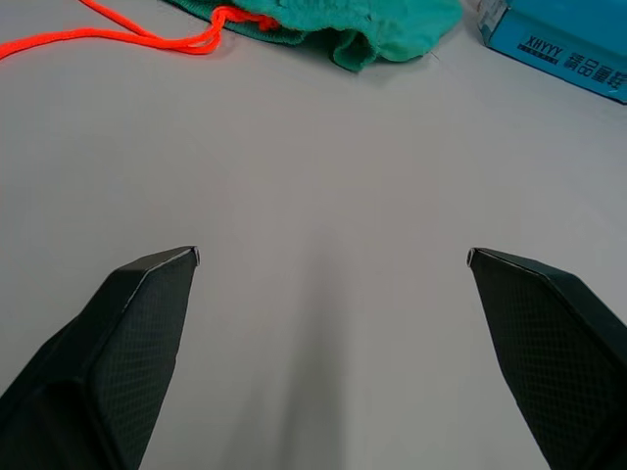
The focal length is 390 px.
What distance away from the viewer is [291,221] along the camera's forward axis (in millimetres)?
184

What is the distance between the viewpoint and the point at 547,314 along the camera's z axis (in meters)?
0.069

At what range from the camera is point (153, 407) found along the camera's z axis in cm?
7.3

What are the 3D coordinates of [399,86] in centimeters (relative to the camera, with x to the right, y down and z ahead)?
(7.3, -12.2, 32.3)

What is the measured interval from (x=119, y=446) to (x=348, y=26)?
1.032 ft

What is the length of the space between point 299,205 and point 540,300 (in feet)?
0.438

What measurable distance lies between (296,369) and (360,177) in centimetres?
11.9

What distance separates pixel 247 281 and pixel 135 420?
0.304 feet

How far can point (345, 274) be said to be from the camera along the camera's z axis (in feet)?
0.562

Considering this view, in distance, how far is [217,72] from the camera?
260 mm

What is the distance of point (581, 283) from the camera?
7.1cm

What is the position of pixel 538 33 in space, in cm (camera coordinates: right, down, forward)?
(28.6, -25.1, 48.1)

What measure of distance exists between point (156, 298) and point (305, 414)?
0.258ft

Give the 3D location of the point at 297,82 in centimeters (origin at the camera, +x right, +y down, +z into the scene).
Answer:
(-1.1, -10.8, 27.9)

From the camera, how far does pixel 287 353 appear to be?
0.464 feet

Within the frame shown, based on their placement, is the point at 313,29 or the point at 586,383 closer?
the point at 586,383

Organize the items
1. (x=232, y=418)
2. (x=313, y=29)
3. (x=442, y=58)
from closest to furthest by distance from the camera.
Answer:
(x=232, y=418), (x=313, y=29), (x=442, y=58)

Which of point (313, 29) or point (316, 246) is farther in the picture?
point (313, 29)

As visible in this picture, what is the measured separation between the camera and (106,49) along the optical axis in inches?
9.55

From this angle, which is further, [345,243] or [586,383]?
[345,243]

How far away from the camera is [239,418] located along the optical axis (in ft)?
0.400

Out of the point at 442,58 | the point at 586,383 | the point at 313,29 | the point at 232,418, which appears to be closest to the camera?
the point at 586,383
